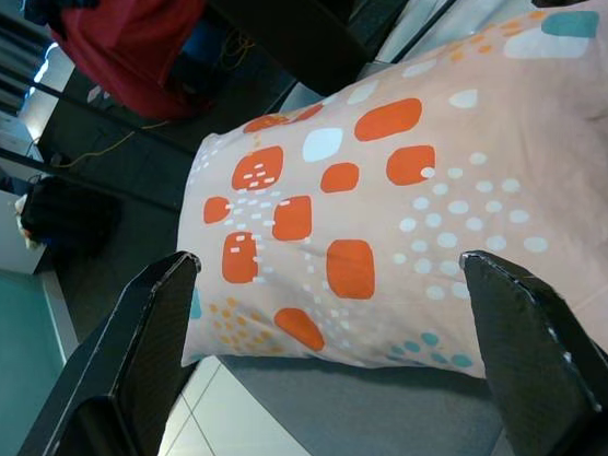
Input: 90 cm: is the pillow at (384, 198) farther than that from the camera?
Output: No.
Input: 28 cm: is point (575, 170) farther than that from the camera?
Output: Yes.
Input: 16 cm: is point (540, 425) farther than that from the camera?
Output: No.
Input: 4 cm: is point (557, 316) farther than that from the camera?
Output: Yes.
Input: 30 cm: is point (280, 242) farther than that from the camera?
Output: Yes.
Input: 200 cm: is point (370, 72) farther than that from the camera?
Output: No.
